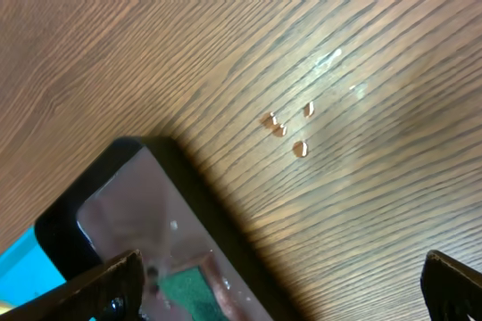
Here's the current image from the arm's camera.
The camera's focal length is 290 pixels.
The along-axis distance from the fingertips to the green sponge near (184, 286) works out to 11.9 centimeters.
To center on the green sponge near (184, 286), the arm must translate left.
